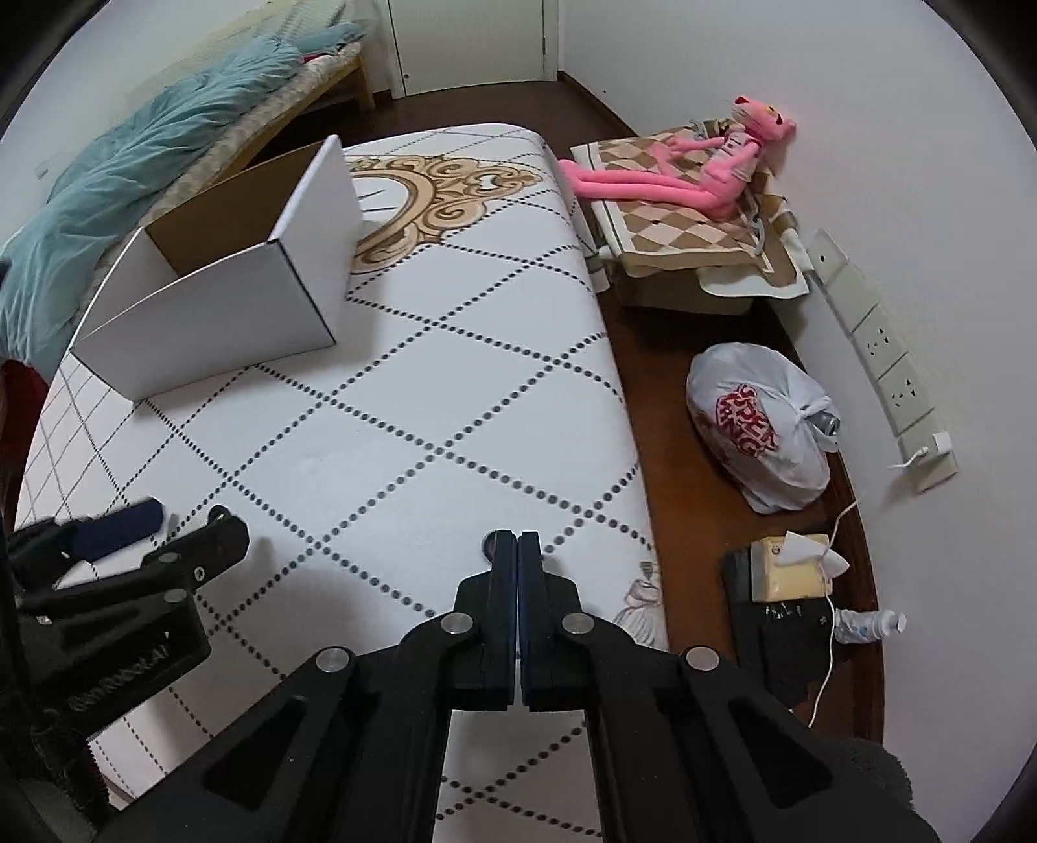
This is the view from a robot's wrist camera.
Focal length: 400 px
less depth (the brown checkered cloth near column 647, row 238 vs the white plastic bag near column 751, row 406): the white plastic bag
